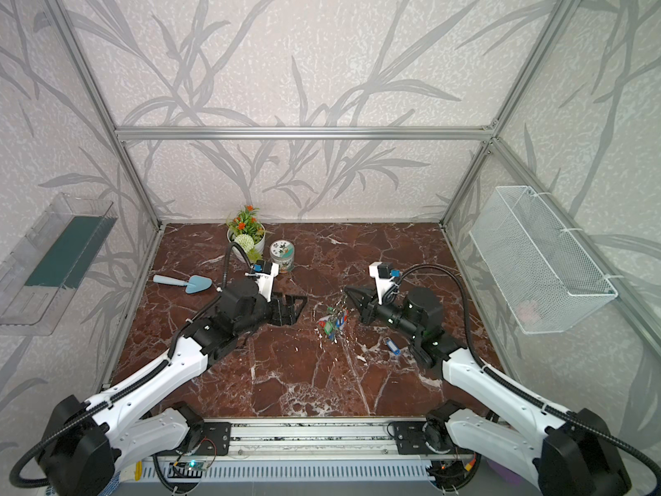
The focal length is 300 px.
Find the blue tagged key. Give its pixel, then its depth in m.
(389, 343), 0.911 m
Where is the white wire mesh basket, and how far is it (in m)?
(545, 288), 0.782 m
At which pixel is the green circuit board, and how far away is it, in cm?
(191, 464), 71.7 cm
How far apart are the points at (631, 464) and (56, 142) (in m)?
1.447
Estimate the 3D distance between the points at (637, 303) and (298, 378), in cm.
73.9
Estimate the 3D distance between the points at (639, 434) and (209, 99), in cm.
126.8
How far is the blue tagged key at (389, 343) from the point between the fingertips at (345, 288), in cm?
27.5
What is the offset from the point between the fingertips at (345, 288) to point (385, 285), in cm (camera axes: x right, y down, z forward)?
7.4, -1.8, -9.4
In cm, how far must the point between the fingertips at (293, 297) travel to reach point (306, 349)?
22.5
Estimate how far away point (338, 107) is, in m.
0.932
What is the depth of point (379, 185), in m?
1.171
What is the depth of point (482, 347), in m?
0.910
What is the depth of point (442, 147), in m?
1.042
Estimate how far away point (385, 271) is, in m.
0.666
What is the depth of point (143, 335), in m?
0.929
